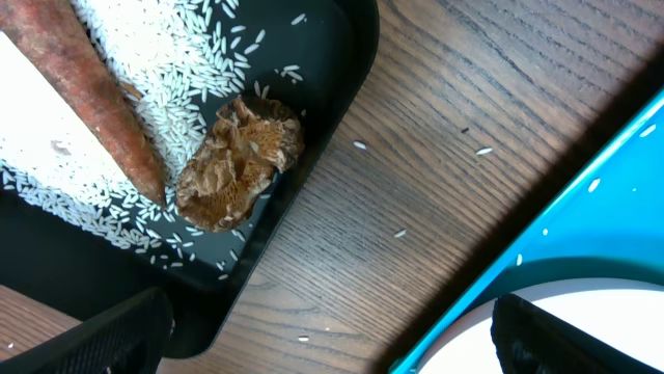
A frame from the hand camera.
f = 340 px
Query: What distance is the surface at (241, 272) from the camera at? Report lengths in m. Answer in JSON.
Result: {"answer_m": 0.19}
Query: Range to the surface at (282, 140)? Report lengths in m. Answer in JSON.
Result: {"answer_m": 0.14}
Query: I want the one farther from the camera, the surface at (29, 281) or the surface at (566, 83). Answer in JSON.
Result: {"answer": "surface at (29, 281)"}
